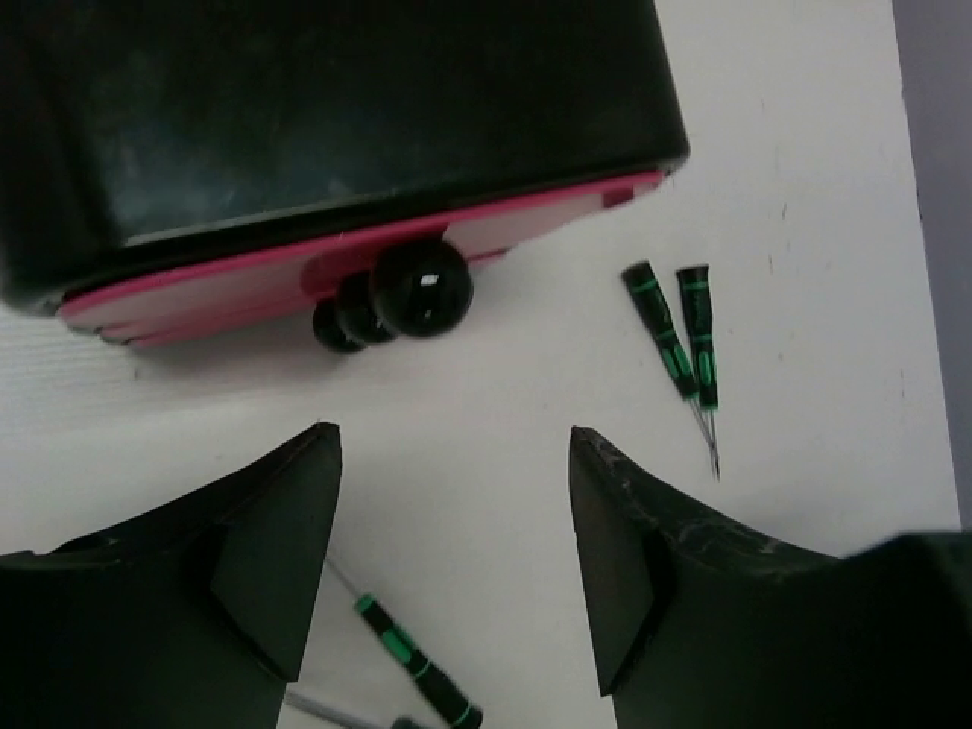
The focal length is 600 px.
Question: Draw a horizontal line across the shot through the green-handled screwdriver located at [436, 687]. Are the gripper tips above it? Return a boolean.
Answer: True.

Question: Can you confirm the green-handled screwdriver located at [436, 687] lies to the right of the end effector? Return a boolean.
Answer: False

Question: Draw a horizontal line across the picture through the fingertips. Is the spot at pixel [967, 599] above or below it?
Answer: Below.

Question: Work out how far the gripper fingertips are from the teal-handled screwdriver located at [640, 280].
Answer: Approx. 10.4 inches.

